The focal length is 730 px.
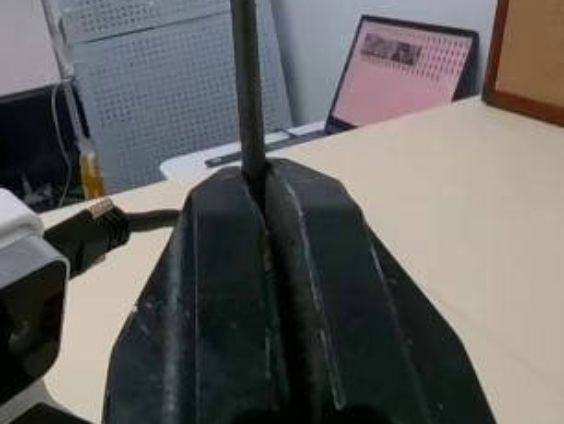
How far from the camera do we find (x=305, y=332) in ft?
0.229

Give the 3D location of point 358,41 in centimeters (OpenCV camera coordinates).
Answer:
(12.7, -28.5, 121.1)

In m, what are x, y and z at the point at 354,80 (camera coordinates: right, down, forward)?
(0.120, -0.221, 1.215)

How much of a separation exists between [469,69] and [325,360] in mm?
973

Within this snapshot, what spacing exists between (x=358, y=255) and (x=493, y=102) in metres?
0.808

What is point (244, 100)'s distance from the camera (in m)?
0.099

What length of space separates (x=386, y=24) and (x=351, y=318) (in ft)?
3.718

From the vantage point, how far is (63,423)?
6.83 inches

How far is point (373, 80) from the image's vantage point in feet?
3.837

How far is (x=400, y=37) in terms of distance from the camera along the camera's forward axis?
1110mm

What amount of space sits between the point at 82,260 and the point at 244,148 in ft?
0.318

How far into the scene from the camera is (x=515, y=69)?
0.808 meters

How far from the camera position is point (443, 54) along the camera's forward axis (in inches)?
40.02

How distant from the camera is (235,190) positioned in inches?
3.40

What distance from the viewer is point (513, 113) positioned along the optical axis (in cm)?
81.1

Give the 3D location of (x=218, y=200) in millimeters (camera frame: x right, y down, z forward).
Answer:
(-7, -1, 84)
